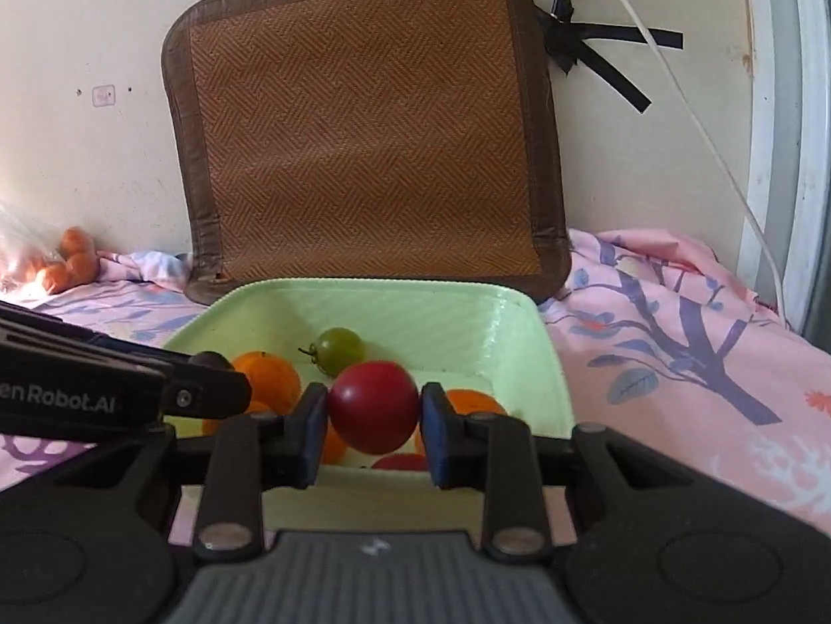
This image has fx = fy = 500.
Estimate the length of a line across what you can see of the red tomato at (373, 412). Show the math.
Actual size ~ 2.6 cm
Edges: (373, 362), (373, 454)
Size in the image = 454 - 362 = 92 px
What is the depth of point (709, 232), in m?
0.459
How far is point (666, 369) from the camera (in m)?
0.266
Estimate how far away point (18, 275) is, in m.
0.448
